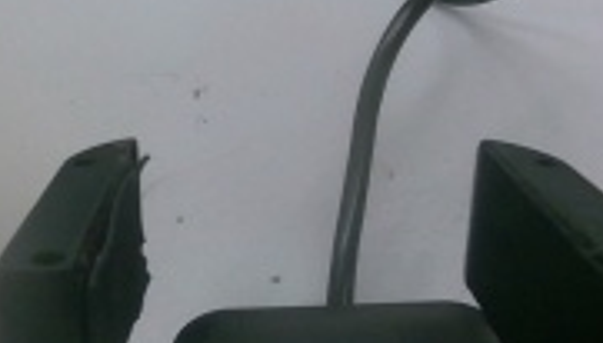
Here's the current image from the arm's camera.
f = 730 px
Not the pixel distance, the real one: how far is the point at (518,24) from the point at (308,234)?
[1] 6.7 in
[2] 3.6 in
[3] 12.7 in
1
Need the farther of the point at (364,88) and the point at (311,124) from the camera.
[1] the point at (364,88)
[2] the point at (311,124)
2
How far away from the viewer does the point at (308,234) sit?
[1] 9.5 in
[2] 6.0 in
1
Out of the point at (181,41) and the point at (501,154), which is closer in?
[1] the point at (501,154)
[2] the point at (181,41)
1
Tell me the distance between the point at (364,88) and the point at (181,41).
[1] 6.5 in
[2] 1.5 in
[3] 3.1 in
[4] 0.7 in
1
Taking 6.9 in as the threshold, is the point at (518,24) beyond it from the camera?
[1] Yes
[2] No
1
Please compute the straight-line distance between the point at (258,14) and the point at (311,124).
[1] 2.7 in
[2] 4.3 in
2
